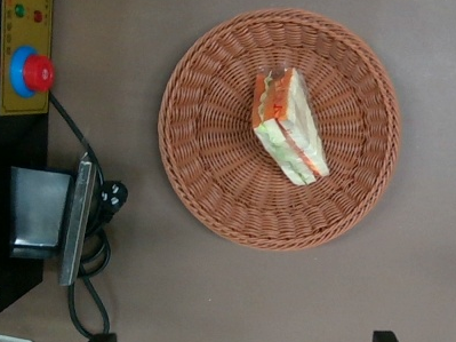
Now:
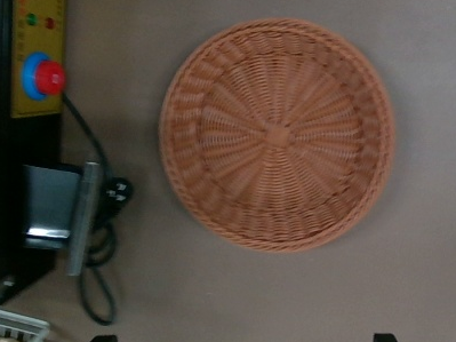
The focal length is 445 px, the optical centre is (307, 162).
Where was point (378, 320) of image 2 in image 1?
[382, 317]
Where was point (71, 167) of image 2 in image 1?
[61, 170]
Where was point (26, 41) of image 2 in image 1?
[14, 33]
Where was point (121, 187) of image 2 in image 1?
[116, 189]
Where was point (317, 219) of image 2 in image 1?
[322, 215]
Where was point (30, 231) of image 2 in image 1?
[17, 240]
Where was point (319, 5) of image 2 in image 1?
out of view
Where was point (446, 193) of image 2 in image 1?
[449, 185]
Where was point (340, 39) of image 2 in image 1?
[343, 29]
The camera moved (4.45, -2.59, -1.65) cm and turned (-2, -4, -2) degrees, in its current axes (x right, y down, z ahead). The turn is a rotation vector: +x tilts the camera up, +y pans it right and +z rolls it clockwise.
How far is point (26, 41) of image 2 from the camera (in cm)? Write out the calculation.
Match in image 1: (14, 33)
Lens distortion: small
Corrected for the turn = (14, 33) rotated by (2, 4, 2) degrees = (58, 12)
Disparity in x = 58 − 26 = 32 px
Pixels from centre = 58 − 307 = -249 px
Depth = (focal length × move right − pixels from centre × move ahead) ÷ disparity = (445 × 4.45 − (-249) × (-1.65)) ÷ 32 = (1980.25 − 410.85) ÷ 32 = 1569.4 ÷ 32 = 49.0 cm
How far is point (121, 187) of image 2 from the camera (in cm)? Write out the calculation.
Match in image 1: (116, 189)
Lens distortion: small
Corrected for the turn = (116, 189) rotated by (2, 4, 2) degrees = (151, 167)
Disparity in x = 151 − 121 = 30 px
Pixels from centre = 151 − 307 = -156 px
Depth = (focal length × move right − pixels from centre × move ahead) ÷ disparity = (445 × 4.45 − (-156) × (-1.65)) ÷ 30 = (1980.25 − 257.4) ÷ 30 = 1722.85 ÷ 30 = 57.4 cm
